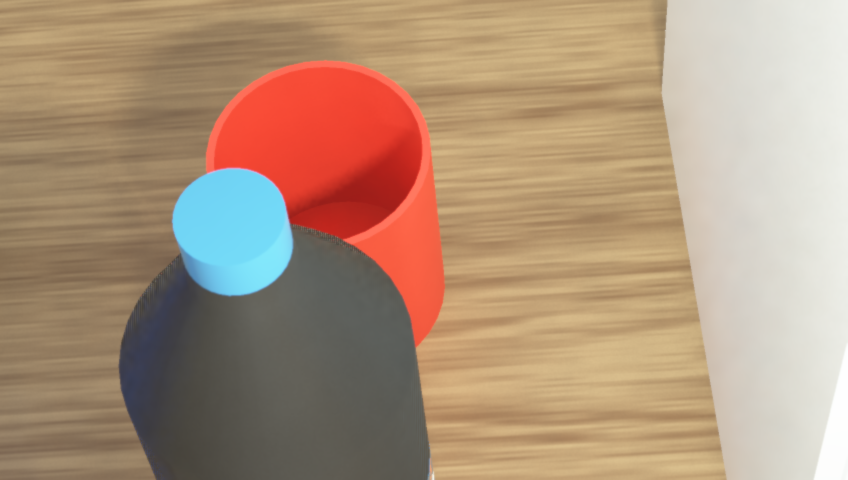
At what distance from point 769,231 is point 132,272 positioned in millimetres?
338

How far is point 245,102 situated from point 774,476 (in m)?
0.258

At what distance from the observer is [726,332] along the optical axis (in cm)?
79.7

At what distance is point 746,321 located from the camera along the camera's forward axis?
0.739 m

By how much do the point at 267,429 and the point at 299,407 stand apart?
0.036ft

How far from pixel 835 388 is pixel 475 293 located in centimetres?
33.0

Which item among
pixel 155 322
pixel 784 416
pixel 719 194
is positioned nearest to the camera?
pixel 155 322

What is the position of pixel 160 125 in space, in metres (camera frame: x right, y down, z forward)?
(-0.119, -0.052, 0.946)

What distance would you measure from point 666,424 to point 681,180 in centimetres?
10.8

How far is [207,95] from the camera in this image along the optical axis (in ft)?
3.126

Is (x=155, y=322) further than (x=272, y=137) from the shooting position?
No

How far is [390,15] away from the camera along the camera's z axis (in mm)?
969

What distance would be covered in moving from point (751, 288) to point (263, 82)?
21.9cm

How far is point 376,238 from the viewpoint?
0.790 metres

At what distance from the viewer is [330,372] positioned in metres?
0.588

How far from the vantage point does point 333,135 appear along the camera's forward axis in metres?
0.870

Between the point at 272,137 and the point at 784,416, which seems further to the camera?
the point at 272,137

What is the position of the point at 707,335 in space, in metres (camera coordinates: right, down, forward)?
(0.116, 0.039, 0.859)

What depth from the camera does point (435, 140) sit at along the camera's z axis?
3.062 ft

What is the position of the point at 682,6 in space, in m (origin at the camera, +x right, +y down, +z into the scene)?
(0.102, -0.092, 0.831)

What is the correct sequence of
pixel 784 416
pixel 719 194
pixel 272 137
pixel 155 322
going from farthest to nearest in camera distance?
1. pixel 272 137
2. pixel 719 194
3. pixel 784 416
4. pixel 155 322

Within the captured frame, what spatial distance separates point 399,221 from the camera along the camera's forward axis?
0.793 meters

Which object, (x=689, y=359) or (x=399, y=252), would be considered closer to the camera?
(x=399, y=252)
